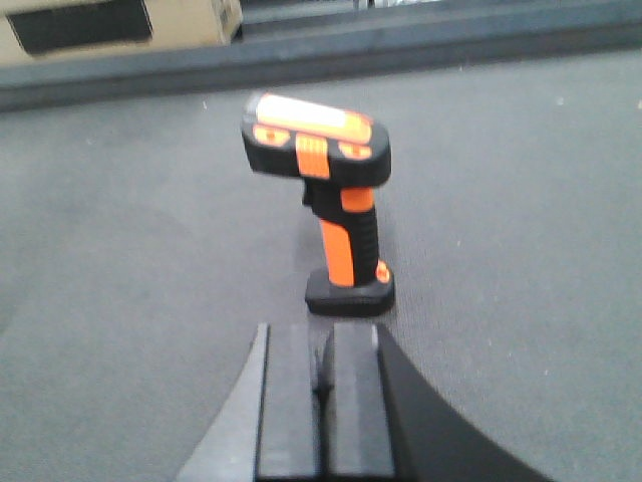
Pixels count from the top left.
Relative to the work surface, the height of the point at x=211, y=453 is 0.246 metres.
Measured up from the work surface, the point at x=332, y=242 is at 0.073 metres.
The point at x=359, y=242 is 0.072 metres above the work surface.
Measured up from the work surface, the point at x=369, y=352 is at 0.236 metres.
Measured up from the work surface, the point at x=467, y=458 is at 0.246 metres.
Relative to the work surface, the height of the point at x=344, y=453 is 0.243 metres.
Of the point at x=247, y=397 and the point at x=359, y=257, the point at x=247, y=397 is higher.
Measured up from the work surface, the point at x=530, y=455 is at 0.000 metres.
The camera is 0.318 metres above the work surface.
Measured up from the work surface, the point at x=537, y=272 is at 0.000 metres.
